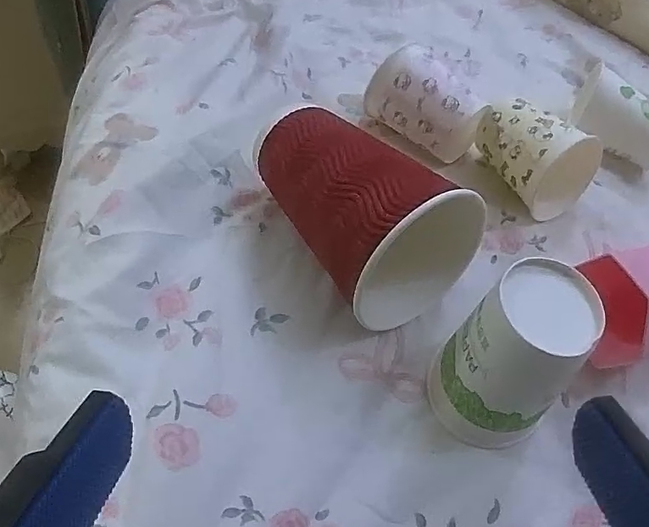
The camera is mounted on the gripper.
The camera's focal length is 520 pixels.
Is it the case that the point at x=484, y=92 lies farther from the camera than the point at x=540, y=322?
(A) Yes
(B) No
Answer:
(A) Yes
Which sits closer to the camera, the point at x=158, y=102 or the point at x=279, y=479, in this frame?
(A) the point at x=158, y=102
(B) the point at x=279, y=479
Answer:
(B) the point at x=279, y=479
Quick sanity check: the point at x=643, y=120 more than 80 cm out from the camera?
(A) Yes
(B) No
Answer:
(B) No
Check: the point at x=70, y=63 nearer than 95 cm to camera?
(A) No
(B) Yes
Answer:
(B) Yes
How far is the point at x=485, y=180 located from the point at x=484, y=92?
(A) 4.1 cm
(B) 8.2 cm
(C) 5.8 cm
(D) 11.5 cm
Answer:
(D) 11.5 cm
